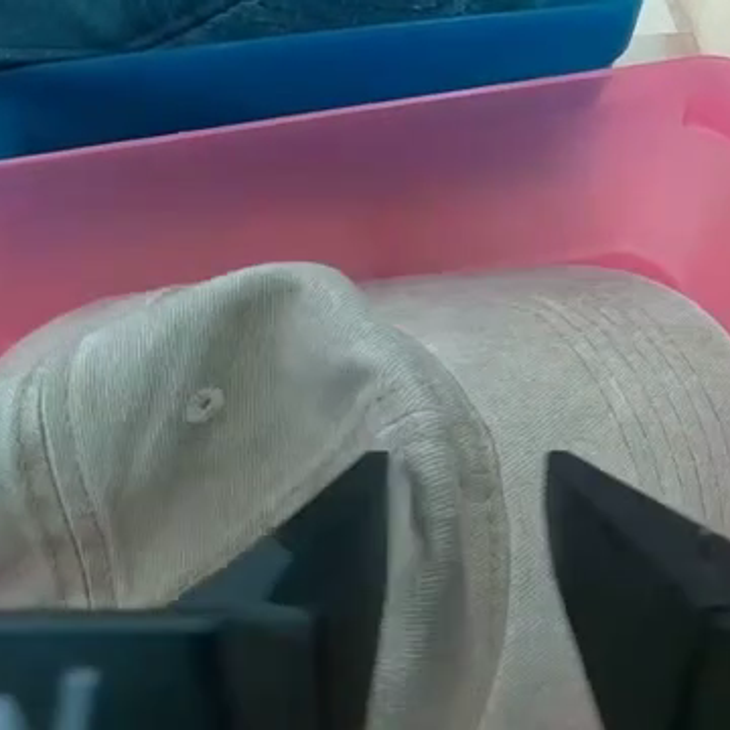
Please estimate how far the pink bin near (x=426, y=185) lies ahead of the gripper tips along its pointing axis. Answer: About 9.4 centimeters
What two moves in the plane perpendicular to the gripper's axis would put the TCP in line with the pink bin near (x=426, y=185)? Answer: 0.6 centimeters to the left / 4.2 centimeters up
